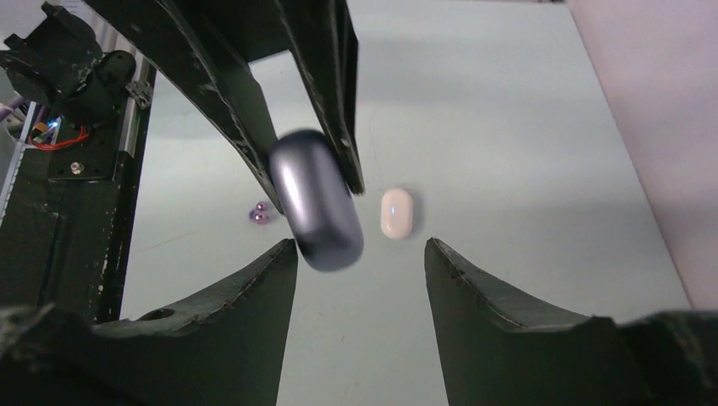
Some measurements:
Query: Which sits in front relative to the camera, the spot at pixel (148, 103) or the spot at pixel (302, 181)?
A) the spot at pixel (302, 181)
B) the spot at pixel (148, 103)
Result: A
Query: Between the spot at pixel (69, 130) and the spot at pixel (626, 185), which is nearer the lens?
A) the spot at pixel (626, 185)
B) the spot at pixel (69, 130)
Result: B
Query: The spot at pixel (245, 317) vs the spot at pixel (620, 299), which is nearer the lens?
A) the spot at pixel (245, 317)
B) the spot at pixel (620, 299)
Result: A
Query: I need the actual distance from the spot at pixel (245, 317) to the spot at pixel (302, 181), not the on-screen one.
A) 70 mm
B) 33 mm
Result: A
Query: At what distance from the camera does the spot at pixel (619, 200) appear?
A) 899 mm
B) 1530 mm
C) 528 mm
Result: C
Query: how far between the spot at pixel (619, 200) and the spot at pixel (69, 130)
A) 758 mm
B) 1451 mm
Result: A
Query: What is the Euclidean distance between the spot at pixel (620, 299) and the spot at pixel (626, 185)?
A) 178 mm
B) 98 mm
Result: A
